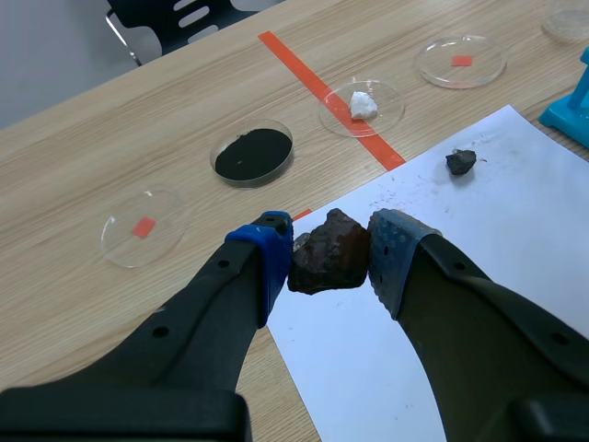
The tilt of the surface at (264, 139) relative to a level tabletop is 3°.
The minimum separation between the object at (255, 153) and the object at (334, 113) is 1.5 inches.
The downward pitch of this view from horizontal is 54°.
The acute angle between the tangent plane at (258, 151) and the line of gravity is 87°.
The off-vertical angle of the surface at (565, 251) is 89°.
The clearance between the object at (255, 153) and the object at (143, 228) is 1.8 inches.
